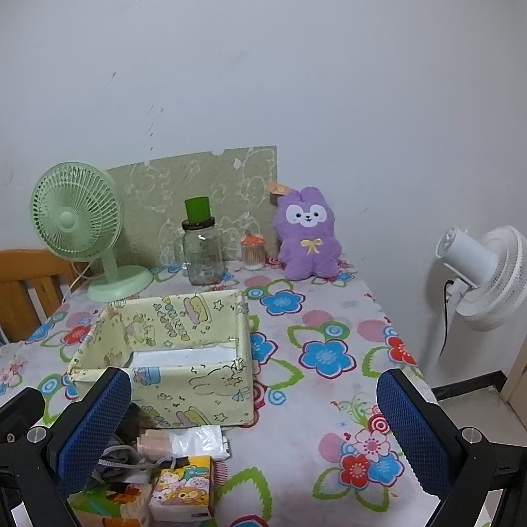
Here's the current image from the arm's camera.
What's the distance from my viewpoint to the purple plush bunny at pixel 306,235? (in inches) 24.2 in
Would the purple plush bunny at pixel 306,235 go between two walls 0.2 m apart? Yep
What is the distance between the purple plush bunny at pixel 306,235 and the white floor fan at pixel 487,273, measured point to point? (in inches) 18.4 in
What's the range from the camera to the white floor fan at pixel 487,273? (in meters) 0.560 m
